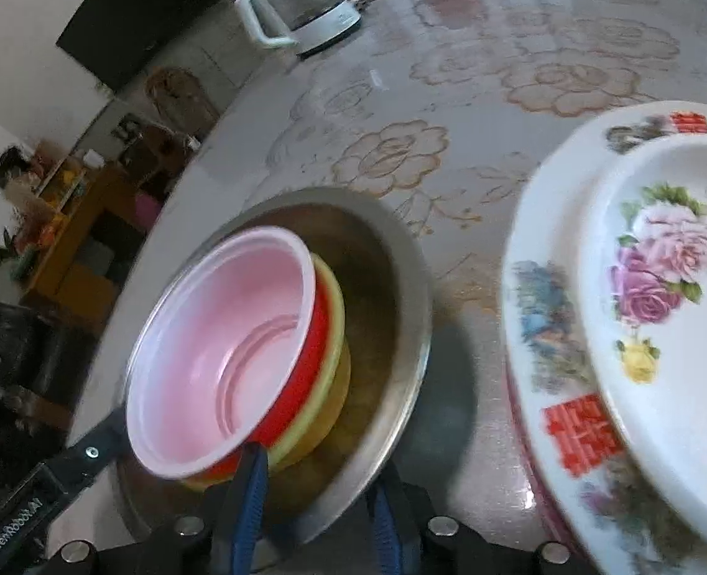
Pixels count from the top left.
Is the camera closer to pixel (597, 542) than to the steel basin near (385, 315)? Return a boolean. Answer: True
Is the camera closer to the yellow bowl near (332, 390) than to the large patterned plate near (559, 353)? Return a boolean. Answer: False
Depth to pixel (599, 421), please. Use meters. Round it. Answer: About 0.08 meters
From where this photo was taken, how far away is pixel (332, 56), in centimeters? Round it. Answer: About 48 centimeters
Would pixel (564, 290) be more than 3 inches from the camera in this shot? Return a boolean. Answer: True
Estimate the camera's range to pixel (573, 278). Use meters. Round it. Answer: About 0.11 meters
